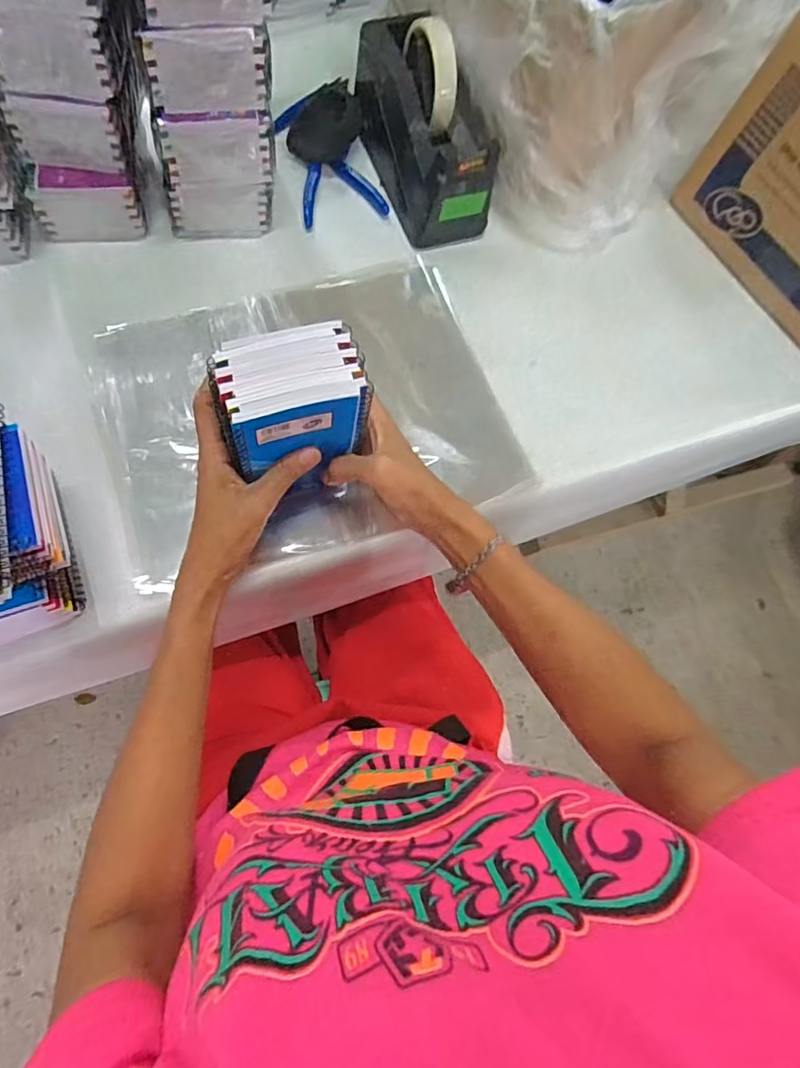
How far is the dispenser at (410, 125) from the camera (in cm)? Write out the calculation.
Opposite edges: (375, 19), (470, 240)
Physical span ~ 23.8 cm
Span in the image = sqrt((470 - 375)**2 + (240 - 19)**2) = 241 px
Focal length ~ 550 px
Distance = focal length * physical span / span in the image = 550 * 23.8 / 241 = 54.3 cm
